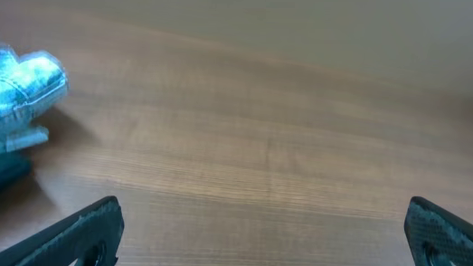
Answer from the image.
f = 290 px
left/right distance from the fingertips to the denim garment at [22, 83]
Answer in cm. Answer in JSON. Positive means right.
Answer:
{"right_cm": -21.0}
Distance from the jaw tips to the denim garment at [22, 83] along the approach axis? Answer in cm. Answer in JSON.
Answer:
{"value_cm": 16.2}
